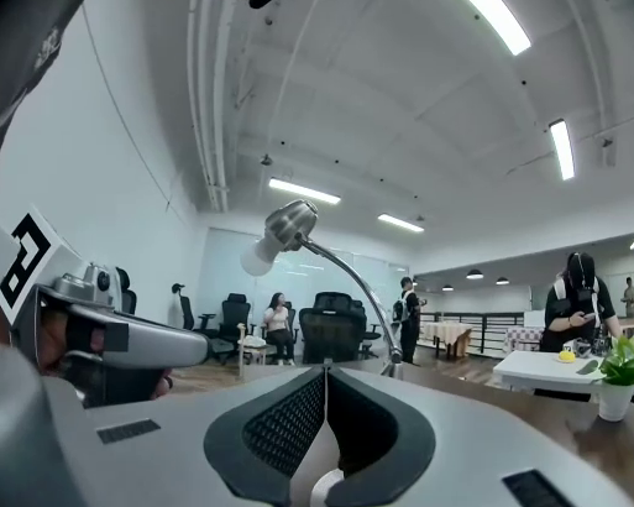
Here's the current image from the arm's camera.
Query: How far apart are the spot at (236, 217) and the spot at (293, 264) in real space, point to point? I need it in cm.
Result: 147 centimeters
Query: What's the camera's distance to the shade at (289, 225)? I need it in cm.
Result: 23 centimeters
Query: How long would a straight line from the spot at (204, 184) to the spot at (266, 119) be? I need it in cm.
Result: 175 centimeters
